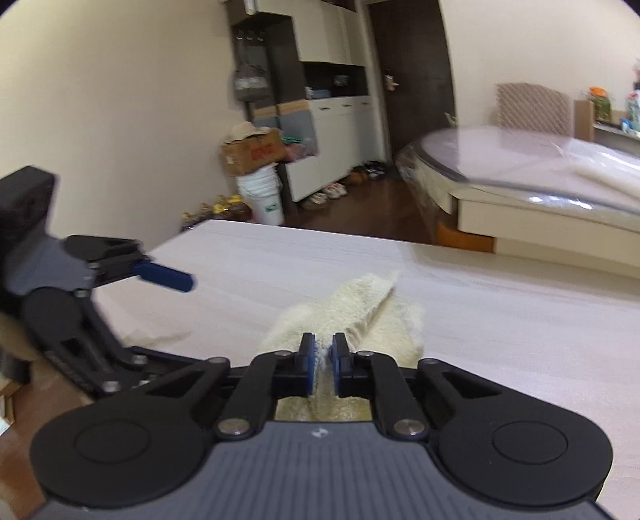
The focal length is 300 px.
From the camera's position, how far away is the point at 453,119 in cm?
232.4

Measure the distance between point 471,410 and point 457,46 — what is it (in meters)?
1.92

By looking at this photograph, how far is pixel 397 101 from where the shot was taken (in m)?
2.99

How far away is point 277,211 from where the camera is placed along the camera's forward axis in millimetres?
2264

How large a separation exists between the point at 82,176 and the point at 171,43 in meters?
1.16

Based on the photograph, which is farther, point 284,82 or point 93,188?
point 284,82

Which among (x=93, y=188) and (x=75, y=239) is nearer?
(x=75, y=239)

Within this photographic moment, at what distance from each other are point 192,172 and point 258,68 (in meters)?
1.06

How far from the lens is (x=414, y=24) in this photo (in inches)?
91.07

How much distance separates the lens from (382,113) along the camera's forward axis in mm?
3110

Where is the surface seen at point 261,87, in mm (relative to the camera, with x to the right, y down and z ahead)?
(-480, -1542, 2112)

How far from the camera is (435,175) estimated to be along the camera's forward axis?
339 millimetres

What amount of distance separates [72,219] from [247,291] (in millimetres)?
1761

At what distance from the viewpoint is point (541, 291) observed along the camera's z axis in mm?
247

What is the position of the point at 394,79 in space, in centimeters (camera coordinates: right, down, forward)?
(88.1, -224.8, 286.2)

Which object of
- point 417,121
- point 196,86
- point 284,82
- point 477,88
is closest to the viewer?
point 477,88

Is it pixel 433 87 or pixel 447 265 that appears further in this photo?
pixel 433 87

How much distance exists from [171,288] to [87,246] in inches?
3.51

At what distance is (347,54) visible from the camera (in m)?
2.50

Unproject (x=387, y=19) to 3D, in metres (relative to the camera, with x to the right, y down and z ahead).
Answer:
(0.796, -2.915, 2.450)

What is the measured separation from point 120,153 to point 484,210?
2017 mm

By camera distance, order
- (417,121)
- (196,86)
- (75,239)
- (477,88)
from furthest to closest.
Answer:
(417,121), (196,86), (477,88), (75,239)

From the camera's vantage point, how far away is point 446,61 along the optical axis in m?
2.38
